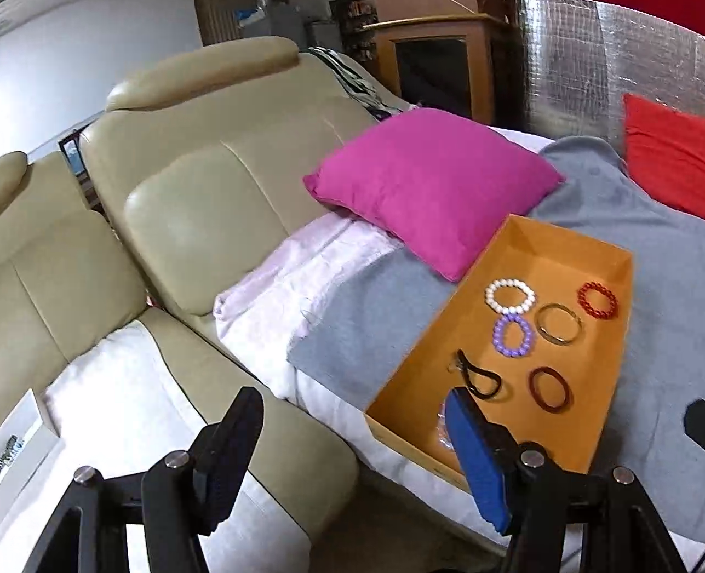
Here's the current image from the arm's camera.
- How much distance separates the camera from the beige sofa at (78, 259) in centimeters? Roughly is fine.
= 50
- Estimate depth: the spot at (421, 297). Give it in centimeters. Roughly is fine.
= 45
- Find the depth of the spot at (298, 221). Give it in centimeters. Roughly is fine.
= 64
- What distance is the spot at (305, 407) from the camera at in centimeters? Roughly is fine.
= 42
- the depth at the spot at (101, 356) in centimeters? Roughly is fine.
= 47
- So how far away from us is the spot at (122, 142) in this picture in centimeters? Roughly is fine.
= 53
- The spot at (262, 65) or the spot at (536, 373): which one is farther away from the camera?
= spot at (262, 65)
